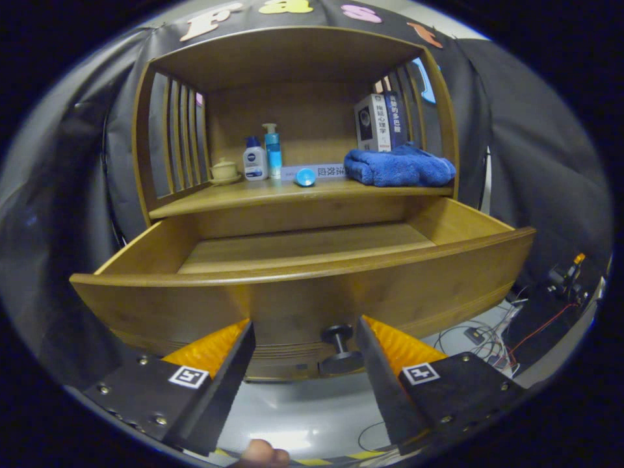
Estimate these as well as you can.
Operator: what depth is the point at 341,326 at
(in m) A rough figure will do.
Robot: Approximately 0.15 m.
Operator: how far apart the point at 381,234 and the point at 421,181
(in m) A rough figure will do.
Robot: Approximately 0.16 m.
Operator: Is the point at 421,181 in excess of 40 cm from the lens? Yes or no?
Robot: No.
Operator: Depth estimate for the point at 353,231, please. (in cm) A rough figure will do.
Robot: Approximately 45 cm.
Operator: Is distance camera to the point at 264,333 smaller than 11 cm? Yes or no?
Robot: No.
